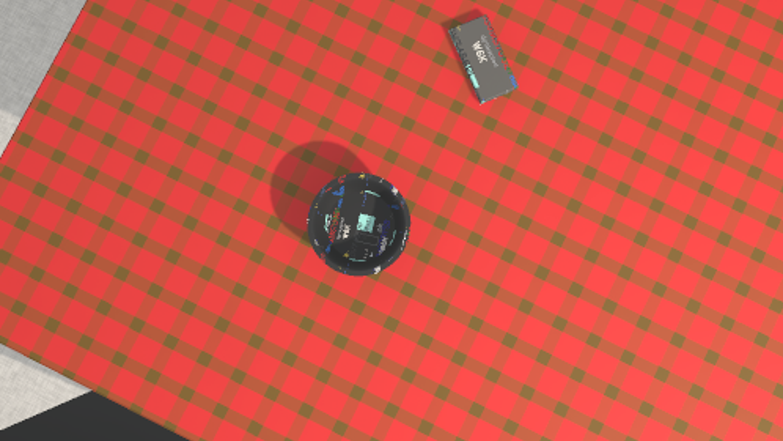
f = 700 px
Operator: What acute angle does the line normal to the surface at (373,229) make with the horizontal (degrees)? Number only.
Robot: 90
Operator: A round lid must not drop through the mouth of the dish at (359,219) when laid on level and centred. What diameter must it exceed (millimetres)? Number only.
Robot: 64
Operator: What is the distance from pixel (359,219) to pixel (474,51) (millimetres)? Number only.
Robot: 147
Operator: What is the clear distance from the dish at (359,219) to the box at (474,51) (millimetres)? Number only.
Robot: 91
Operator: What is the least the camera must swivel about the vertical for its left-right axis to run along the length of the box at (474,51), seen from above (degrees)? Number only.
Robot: 67
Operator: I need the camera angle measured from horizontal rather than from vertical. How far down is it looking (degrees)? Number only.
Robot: 87
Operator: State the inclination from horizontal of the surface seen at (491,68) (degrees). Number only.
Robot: 0
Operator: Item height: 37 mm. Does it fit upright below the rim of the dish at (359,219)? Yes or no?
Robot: No.
